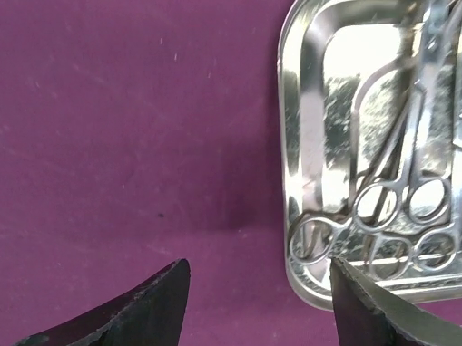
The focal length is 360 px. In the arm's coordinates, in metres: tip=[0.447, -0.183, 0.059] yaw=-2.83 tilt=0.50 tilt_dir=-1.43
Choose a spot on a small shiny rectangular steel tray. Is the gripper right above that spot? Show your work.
Small shiny rectangular steel tray: pixel (345, 29)
Spot straight below the gripper: (256, 226)
Error right in the image ≈ 0.039 m
Error up in the image ≈ 0.092 m
Image right, in the arm's axes = (cos(yaw), sin(yaw)) = (cos(-2.83), sin(-2.83)) = (-0.952, -0.307)
Image up, in the arm's axes = (-sin(yaw), cos(yaw)) = (0.307, -0.952)
Move = error right * image right + error up * image up = 0.039 * (-0.952, -0.307) + 0.092 * (0.307, -0.952) = (-0.009, -0.100) m
Goal = tip + move = (0.447, -0.183) + (-0.009, -0.100) = (0.438, -0.283) m
Length of the move = sqrt((-0.009)^2 + (-0.100)^2) = 0.100 m
Lined up (within 0.02 m)? 0.100 >= 0.02, so no
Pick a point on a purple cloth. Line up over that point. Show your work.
Purple cloth: pixel (132, 138)
Spot straight below the gripper: (256, 226)
Error right in the image ≈ -0.055 m
Error up in the image ≈ 0.046 m
Image right, in the arm's axes = (cos(yaw), sin(yaw)) = (cos(-2.83), sin(-2.83)) = (-0.952, -0.307)
Image up, in the arm's axes = (-sin(yaw), cos(yaw)) = (0.307, -0.952)
Move = error right * image right + error up * image up = -0.055 * (-0.952, -0.307) + 0.046 * (0.307, -0.952) = (0.066, -0.027) m
Goal = tip + move = (0.447, -0.183) + (0.066, -0.027) = (0.513, -0.210) m
Length of the move = sqrt(0.066^2 + (-0.027)^2) = 0.071 m
Already lined up (within 0.02 m)? 0.071 >= 0.02, so no
